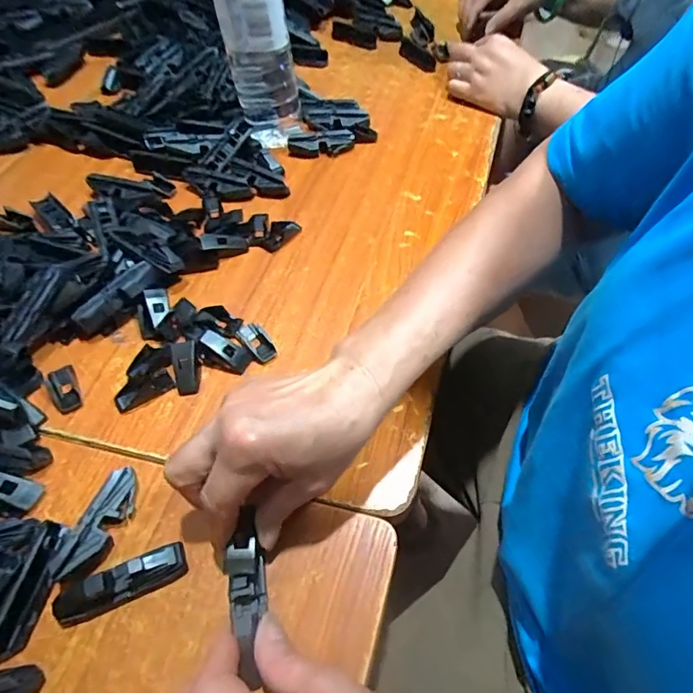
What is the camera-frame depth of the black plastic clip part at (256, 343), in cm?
38.9
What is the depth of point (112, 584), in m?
0.28
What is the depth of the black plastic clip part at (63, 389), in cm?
36.2
